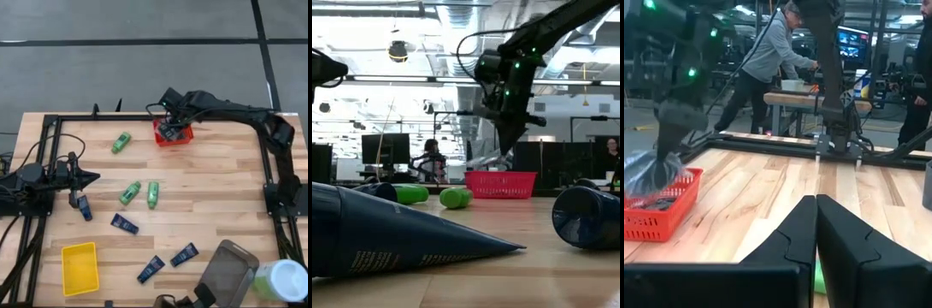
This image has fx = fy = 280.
Prompt: Work out how far the surface at column 712, row 157 is from the camera's viewpoint.
a) 1200 millimetres
b) 740 millimetres
Response: b) 740 millimetres

Prompt: Find the distance between the puck @ column 646, row 172 and the camera.
a) 1903 millimetres
b) 396 millimetres
c) 868 millimetres
d) 181 millimetres
Response: b) 396 millimetres

Prompt: Quick one: depth of the surface at column 694, row 100?
a) 245 millimetres
b) 375 millimetres
Response: b) 375 millimetres

